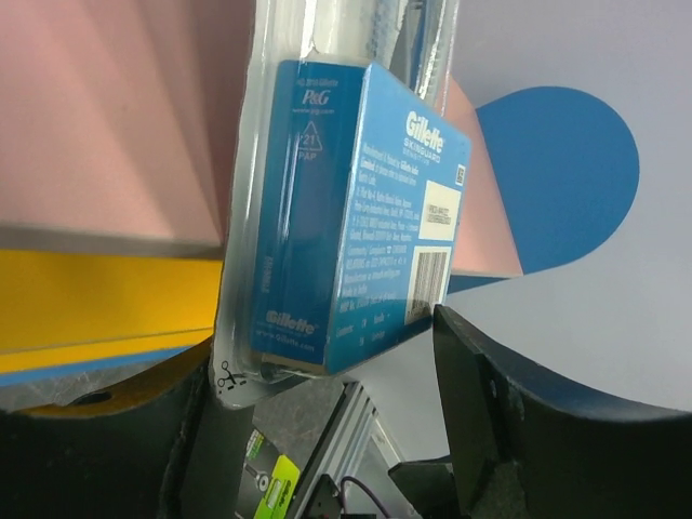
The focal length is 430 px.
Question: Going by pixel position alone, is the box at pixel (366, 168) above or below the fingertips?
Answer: In the camera image, the box at pixel (366, 168) is above the fingertips.

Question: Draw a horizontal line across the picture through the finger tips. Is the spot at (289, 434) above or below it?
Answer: The spot at (289, 434) appears below the finger tips in the picture.

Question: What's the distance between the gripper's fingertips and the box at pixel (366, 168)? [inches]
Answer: About 3 inches from the box at pixel (366, 168).

